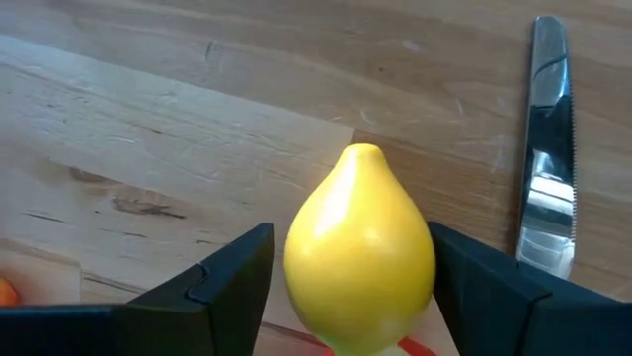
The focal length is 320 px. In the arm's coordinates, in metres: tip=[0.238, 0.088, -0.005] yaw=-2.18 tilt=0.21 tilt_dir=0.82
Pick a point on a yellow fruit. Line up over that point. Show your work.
Yellow fruit: at (358, 261)
Going straight down, the gripper lands at: (353, 232)
Gap right in the picture ≈ 0.005 m
Gap up in the picture ≈ 0.008 m (measured in the arm's xy plane; from this camera angle, the point appears below the landing spot)
Picture right, in the arm's axes = (cos(yaw), sin(yaw)) = (cos(-2.18), sin(-2.18)) = (-0.572, -0.820)
Picture up, in the arm's axes = (-sin(yaw), cos(yaw)) = (0.820, -0.572)
Move = gap right × picture right + gap up × picture up = 0.005 × (-0.572, -0.820) + 0.008 × (0.820, -0.572) = (0.004, -0.009) m
New position = tip + move = (0.238, 0.088) + (0.004, -0.009) = (0.242, 0.079) m
Length of the move = √(0.004² + (-0.009)²) = 0.010 m
Lined up before the move (within 0.02 m)? 0.010 < 0.02, so yes
